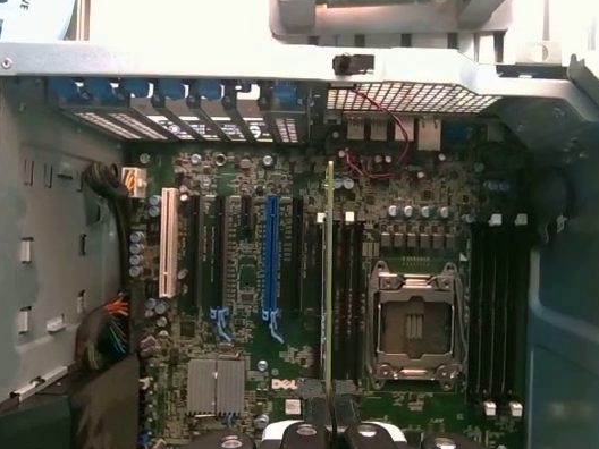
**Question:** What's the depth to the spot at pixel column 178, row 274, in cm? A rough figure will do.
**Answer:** 35 cm.

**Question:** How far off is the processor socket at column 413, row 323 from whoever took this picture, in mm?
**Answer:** Roughly 355 mm from the viewpoint.

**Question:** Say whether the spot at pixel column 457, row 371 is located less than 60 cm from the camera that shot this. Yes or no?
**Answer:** Yes.

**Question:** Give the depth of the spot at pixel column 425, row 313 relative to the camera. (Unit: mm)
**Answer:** About 355 mm.

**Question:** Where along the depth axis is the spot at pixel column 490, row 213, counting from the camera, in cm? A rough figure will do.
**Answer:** I'd say 35 cm.

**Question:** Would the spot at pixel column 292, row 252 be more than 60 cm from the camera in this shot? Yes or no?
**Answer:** No.

